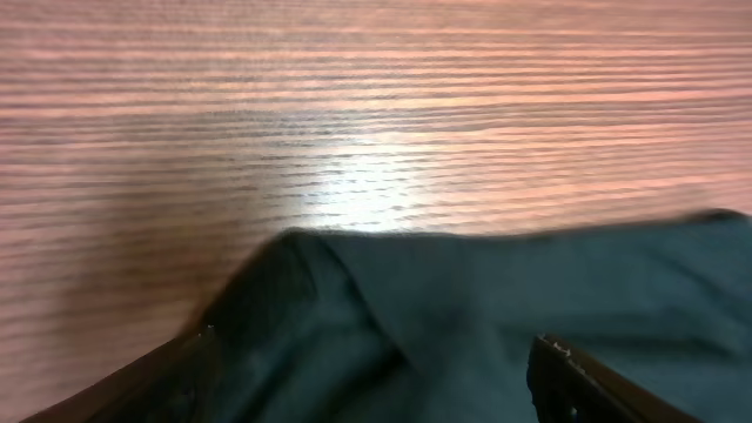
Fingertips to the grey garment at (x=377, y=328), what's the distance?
1.6 inches

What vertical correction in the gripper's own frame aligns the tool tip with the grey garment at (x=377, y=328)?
down: 1.0 inches

